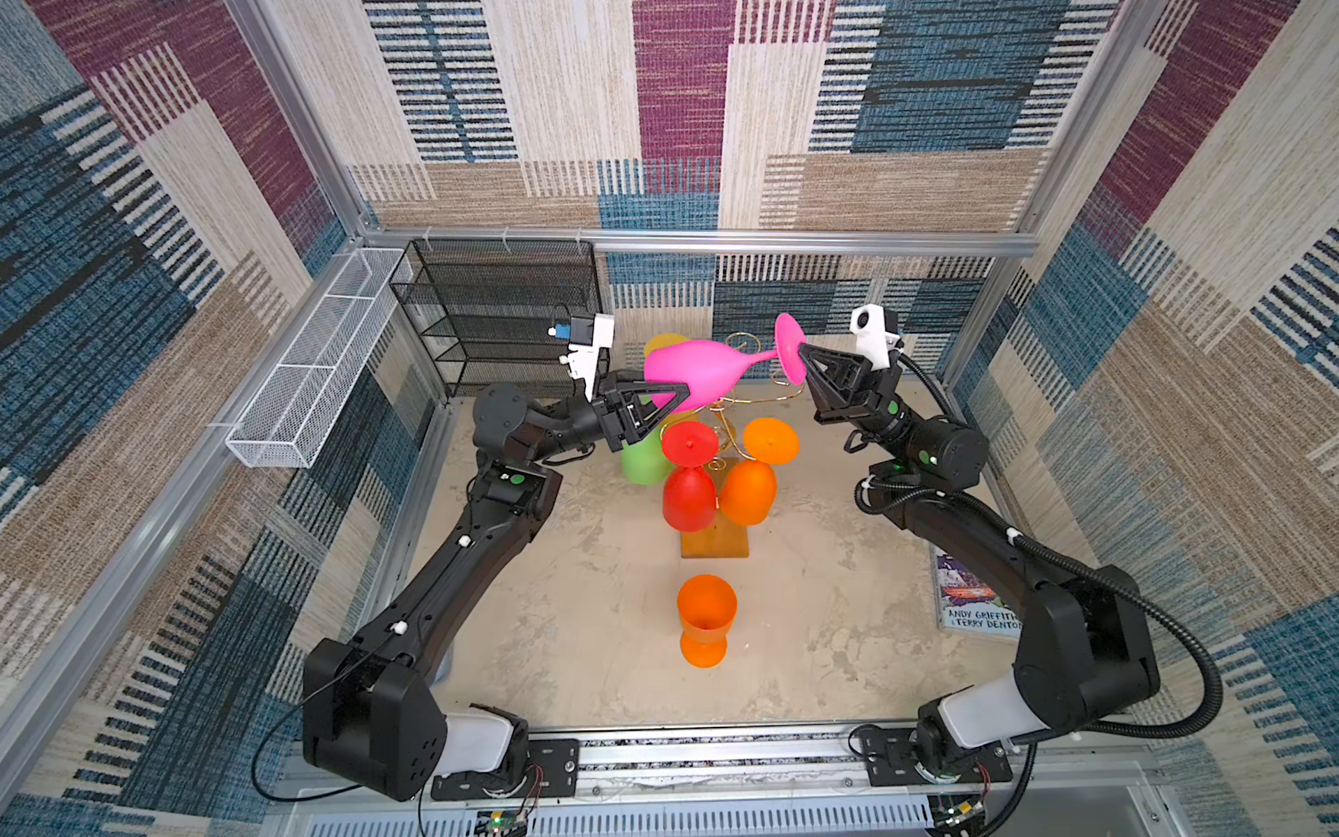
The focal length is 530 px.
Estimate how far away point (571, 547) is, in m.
0.977
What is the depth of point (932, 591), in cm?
91.3
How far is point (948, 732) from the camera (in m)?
0.648
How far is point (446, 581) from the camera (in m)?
0.478
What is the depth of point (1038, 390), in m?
0.975
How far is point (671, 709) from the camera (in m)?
0.802
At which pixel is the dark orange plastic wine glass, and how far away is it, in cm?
(707, 606), 79.6 cm
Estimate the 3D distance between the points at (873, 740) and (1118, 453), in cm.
56.3
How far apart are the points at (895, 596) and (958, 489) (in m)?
0.425
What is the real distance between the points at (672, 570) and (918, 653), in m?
0.422
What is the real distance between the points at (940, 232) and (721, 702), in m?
0.919
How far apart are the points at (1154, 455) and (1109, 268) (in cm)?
28.9
